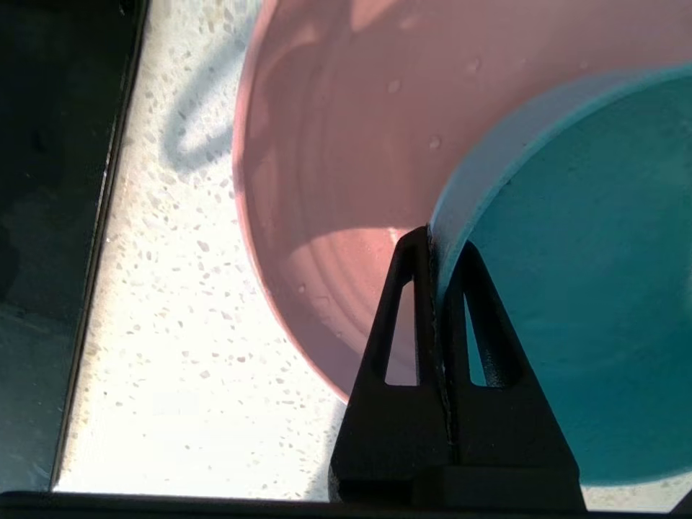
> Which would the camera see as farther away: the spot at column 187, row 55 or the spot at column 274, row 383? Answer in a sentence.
The spot at column 274, row 383, it's more distant.
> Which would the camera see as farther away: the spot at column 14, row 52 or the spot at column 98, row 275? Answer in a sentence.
The spot at column 98, row 275, it's more distant.
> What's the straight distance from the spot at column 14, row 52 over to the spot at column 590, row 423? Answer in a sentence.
That's roughly 8 inches.
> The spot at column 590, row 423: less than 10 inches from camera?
yes
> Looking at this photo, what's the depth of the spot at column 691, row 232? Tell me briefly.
6 inches.
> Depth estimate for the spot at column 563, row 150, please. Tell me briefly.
5 inches or so.
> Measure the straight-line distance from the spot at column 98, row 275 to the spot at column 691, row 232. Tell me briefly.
Around 8 inches, point to point.
